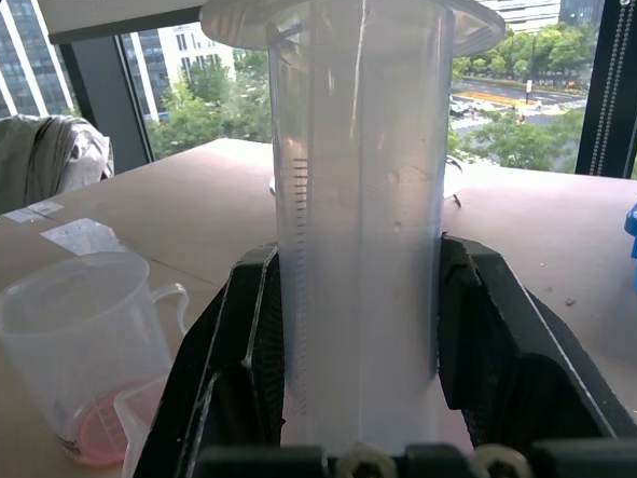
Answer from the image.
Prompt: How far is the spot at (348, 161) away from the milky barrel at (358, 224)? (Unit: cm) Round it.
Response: Just about 1 centimeter.

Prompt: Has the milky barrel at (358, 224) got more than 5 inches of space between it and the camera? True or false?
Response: False.

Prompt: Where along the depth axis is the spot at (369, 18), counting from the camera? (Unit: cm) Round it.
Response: The spot at (369, 18) sits about 7 centimeters away.

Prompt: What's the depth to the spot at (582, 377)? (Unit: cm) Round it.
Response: I'd estimate 6 centimeters.

